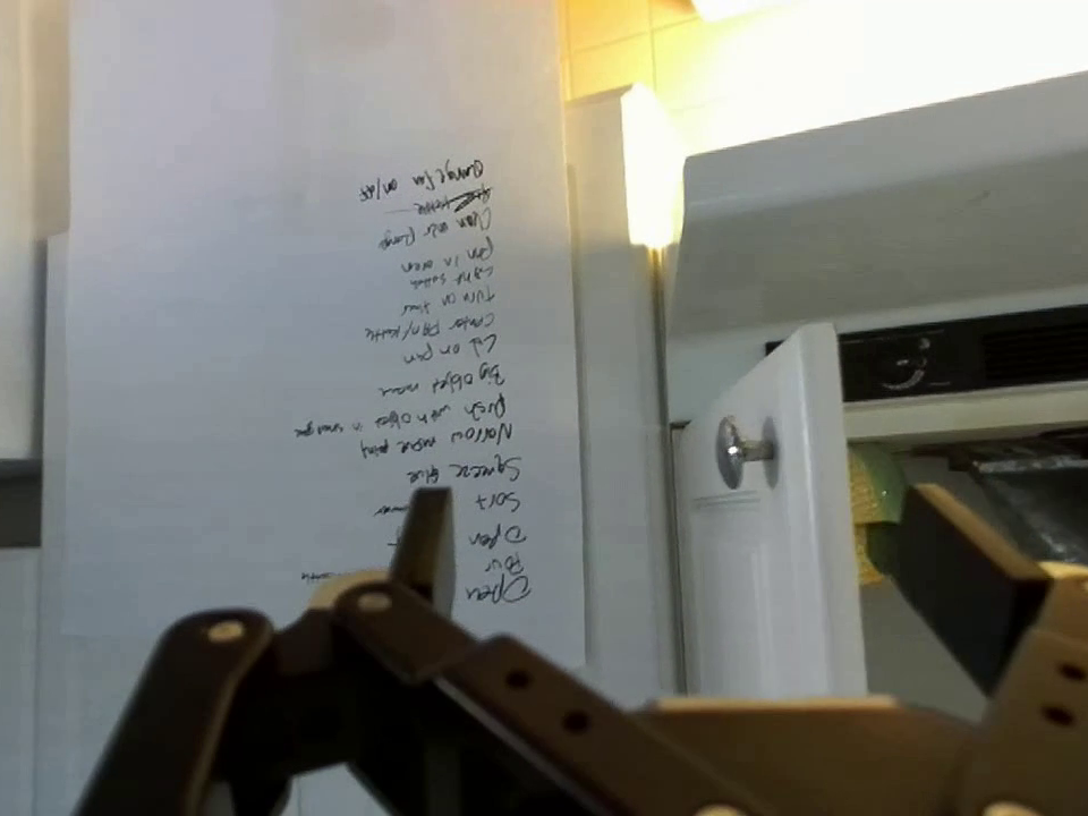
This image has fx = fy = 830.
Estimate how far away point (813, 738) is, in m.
0.091
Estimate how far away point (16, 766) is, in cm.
96.1
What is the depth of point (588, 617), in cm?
69.7
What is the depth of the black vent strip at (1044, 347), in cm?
56.1
